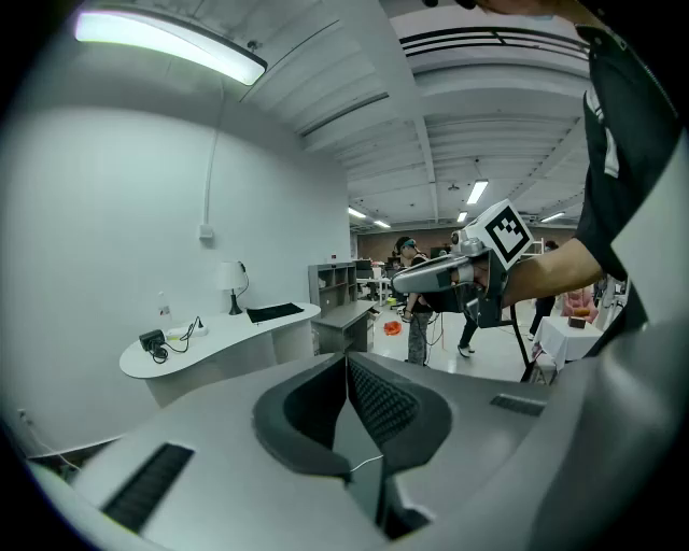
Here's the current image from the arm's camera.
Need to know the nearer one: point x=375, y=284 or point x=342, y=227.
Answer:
point x=342, y=227
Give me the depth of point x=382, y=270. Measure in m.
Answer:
4.25 m
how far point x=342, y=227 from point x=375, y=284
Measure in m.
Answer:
2.45 m
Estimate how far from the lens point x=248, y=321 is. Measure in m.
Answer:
0.87 m
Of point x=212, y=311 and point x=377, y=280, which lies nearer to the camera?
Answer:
point x=212, y=311
